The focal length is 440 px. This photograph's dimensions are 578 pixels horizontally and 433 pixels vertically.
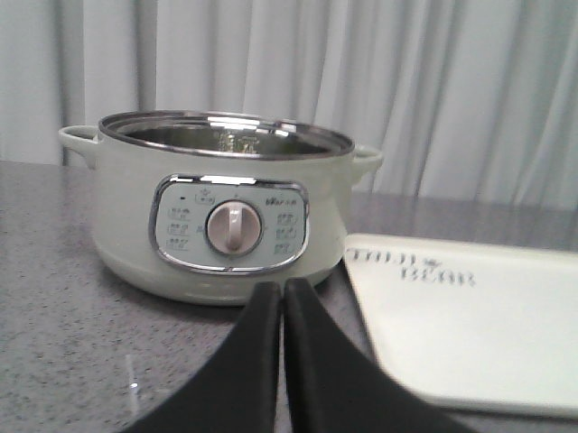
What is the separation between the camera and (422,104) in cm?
77.8

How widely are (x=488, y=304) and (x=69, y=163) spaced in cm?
68.3

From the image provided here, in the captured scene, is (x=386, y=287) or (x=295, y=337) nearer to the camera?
(x=295, y=337)

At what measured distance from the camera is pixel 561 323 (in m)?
0.412

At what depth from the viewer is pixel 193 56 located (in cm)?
72.8

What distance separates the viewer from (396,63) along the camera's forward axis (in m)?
0.746

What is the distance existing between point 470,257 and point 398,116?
30.6cm

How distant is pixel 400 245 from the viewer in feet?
1.789

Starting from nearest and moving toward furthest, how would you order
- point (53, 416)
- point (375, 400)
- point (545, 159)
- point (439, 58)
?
point (375, 400)
point (53, 416)
point (439, 58)
point (545, 159)

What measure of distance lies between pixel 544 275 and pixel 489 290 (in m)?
0.099

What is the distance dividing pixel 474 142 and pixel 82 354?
70.2 centimetres

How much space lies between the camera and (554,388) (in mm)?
320

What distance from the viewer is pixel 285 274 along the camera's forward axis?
1.178ft

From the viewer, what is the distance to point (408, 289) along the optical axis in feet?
1.453

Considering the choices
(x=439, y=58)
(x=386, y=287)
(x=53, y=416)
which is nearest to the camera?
(x=53, y=416)

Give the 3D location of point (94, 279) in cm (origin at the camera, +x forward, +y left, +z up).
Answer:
(40.5, 16.7, -7.4)

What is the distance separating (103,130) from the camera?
14.51 inches

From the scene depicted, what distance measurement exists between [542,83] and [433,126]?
0.197 m

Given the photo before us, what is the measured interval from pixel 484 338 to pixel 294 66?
52.9 cm

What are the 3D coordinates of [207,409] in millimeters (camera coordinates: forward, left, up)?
(64, 10, -30)

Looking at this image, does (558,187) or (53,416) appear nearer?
(53,416)

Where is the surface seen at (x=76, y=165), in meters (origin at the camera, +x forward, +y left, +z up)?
(0.775, 0.349, 0.054)
